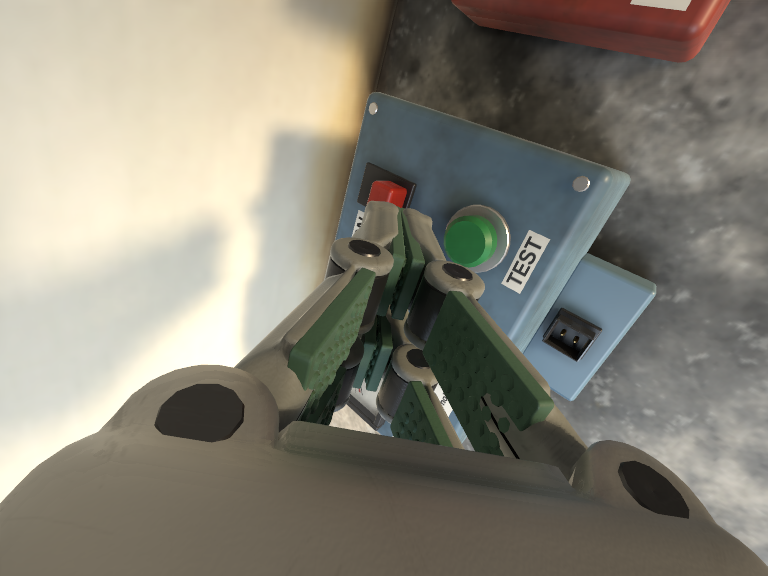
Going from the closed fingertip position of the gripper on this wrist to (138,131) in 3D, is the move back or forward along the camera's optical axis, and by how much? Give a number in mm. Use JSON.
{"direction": "forward", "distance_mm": 58}

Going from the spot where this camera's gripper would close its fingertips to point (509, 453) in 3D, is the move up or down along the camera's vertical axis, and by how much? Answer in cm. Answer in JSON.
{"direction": "down", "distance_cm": 3.0}

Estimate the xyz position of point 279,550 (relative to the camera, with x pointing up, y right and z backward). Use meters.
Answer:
(-0.020, -0.008, -0.027)

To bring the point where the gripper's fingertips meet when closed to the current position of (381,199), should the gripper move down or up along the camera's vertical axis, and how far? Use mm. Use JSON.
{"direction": "up", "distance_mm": 40}

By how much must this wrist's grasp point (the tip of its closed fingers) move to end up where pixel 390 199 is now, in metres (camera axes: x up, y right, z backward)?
(0.039, 0.004, -0.032)

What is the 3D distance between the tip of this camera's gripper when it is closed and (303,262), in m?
0.228

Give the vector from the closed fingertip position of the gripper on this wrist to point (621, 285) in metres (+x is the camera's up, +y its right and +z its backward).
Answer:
(0.000, 0.137, -0.071)

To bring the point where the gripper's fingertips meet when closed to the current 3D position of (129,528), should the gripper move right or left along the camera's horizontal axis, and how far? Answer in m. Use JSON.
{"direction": "left", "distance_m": 0.018}

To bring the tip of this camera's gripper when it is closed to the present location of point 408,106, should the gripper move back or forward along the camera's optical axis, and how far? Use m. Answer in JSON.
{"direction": "forward", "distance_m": 0.034}

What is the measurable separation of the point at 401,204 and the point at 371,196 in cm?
1.5

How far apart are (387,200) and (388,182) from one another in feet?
0.041

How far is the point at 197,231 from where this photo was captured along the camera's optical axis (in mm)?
241

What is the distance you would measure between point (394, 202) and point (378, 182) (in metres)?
0.012

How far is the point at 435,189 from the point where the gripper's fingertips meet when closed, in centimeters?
6.1

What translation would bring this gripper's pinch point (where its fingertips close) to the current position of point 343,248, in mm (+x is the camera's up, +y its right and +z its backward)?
(8, -9, 47)

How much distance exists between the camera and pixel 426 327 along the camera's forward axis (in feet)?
0.294

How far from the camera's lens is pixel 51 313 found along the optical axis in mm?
199

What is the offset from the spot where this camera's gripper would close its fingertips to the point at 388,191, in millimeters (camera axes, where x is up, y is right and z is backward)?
(43, 3, -31)

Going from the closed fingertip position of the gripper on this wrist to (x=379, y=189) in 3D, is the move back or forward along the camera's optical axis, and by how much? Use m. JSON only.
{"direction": "forward", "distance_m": 0.033}

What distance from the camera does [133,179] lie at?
196 millimetres
